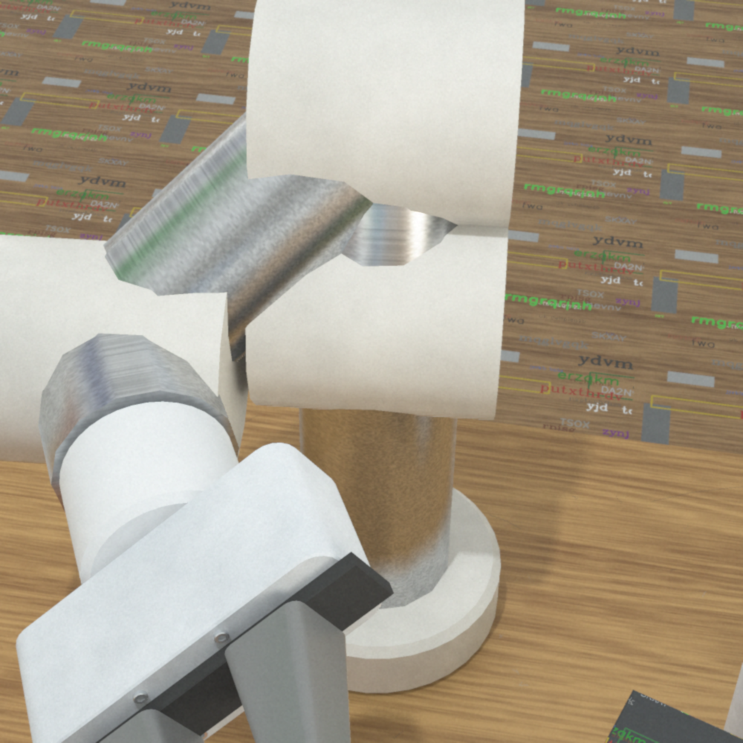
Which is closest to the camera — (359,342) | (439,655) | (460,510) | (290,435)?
(359,342)

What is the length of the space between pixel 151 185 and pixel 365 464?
57.36 inches

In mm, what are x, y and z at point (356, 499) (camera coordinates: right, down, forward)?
(-7, 57, 700)

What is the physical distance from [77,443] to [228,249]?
0.095m

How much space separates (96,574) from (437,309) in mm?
169

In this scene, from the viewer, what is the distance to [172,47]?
2324mm

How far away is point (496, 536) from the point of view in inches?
32.70

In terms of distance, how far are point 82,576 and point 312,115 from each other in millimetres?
187

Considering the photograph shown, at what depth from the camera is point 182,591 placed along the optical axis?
0.517m

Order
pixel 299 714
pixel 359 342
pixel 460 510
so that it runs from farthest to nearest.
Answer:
1. pixel 460 510
2. pixel 359 342
3. pixel 299 714

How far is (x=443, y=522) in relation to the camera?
73.5 cm

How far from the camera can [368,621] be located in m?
0.746

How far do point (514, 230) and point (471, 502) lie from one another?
124.9 cm

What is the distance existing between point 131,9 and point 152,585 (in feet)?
6.539

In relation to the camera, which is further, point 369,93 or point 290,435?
point 290,435

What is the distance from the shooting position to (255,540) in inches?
20.09

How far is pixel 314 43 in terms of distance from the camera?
1.928ft

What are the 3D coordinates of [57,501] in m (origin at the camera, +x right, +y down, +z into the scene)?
(-0.167, 0.069, 0.845)

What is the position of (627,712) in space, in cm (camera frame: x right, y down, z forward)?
(8.8, 11.7, 54.7)

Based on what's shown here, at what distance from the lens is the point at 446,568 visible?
30.21 inches

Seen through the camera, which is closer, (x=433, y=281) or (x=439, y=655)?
(x=433, y=281)

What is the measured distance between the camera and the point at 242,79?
89.19 inches

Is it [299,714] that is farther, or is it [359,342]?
[359,342]
